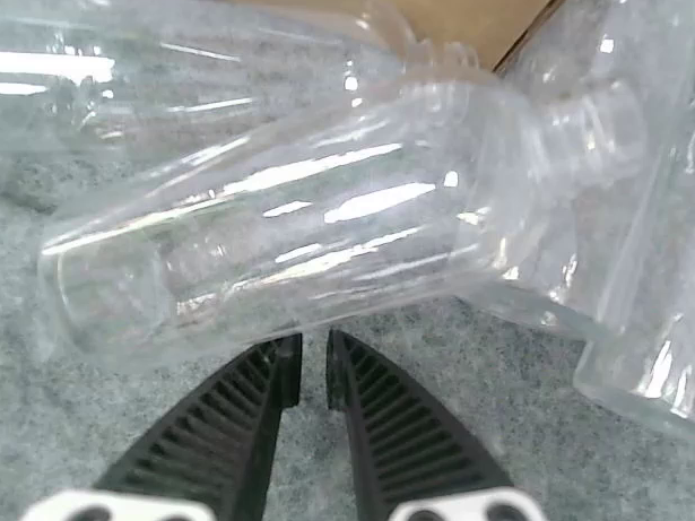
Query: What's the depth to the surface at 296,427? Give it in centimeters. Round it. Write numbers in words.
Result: Fourteen centimetres.
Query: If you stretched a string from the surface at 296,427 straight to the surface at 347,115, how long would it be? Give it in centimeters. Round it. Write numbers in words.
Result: Nine centimetres.
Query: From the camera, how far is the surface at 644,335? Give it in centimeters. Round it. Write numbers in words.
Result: Fifteen centimetres.
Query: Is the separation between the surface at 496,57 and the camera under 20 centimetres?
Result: Yes.
